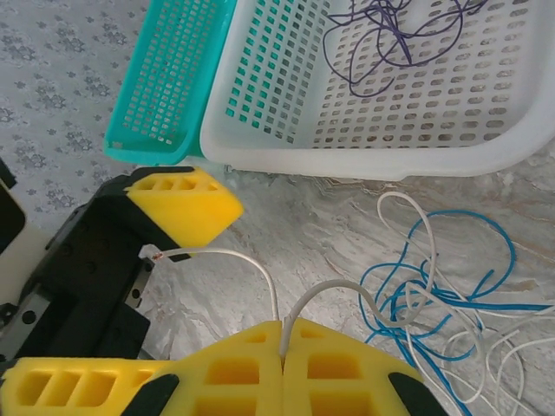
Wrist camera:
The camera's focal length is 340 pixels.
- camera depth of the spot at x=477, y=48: 0.255m.
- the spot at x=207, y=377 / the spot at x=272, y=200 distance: 0.313m.
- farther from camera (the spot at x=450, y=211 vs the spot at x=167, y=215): The spot at x=450, y=211.
